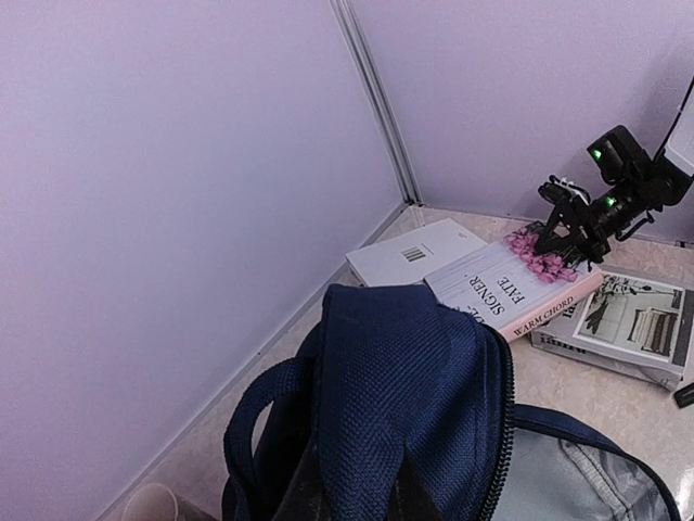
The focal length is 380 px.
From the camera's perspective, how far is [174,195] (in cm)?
54.8

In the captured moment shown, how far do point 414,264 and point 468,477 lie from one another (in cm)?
54.9

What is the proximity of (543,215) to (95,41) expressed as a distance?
88.8 centimetres

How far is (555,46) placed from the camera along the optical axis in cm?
50.9

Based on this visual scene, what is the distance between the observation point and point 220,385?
0.657 meters

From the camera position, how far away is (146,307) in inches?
21.27

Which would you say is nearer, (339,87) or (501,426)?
(501,426)

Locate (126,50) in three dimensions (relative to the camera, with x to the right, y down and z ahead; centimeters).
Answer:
(-32.7, -31.1, 44.1)

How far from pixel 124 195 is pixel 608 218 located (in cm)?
69.6

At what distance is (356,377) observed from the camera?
8.2cm

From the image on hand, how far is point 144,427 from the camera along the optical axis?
1.811 ft

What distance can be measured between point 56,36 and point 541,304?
759mm

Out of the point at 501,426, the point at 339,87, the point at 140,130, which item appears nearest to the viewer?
the point at 501,426

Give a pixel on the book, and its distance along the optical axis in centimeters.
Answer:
[510,287], 49.9 centimeters

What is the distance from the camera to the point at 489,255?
564mm

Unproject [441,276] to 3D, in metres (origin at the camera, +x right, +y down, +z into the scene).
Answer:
(0.143, 0.023, 0.574)

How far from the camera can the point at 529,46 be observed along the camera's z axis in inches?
21.29

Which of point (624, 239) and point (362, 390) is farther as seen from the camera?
point (624, 239)
